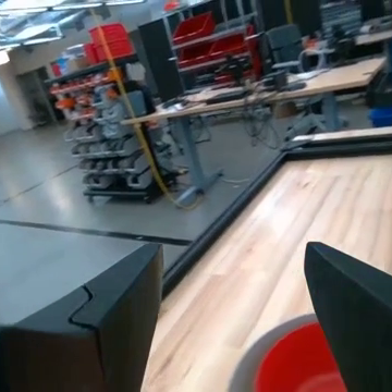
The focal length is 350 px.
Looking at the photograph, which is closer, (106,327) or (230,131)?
(106,327)

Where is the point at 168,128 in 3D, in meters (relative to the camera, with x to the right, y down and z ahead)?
(-0.291, -0.708, 3.747)

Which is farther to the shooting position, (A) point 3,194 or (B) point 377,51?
(A) point 3,194

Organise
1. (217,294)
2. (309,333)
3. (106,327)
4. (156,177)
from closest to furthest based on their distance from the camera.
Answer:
(106,327)
(309,333)
(217,294)
(156,177)

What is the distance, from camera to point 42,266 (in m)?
2.630

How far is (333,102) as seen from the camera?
232.9cm

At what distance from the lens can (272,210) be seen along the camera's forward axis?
0.609m

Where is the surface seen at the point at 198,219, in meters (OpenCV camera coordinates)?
(0.022, 0.178, 2.693)

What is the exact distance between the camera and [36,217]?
3.673 meters

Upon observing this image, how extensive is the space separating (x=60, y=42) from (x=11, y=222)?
10.093ft

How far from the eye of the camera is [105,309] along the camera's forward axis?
6.5 cm

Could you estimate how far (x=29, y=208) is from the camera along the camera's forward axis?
157.32 inches

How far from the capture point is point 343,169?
681 millimetres

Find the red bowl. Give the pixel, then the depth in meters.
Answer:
(300, 365), 0.265 meters

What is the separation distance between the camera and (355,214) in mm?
524

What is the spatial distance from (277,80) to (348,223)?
194.1 centimetres

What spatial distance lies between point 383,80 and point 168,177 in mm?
1995

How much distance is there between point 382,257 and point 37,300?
225.2 cm
